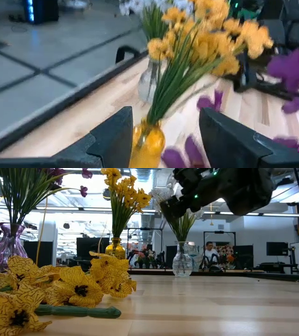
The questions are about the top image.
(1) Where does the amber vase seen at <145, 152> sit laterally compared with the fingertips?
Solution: 1.4 centimeters left
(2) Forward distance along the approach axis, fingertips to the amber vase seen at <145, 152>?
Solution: ~18.1 centimeters
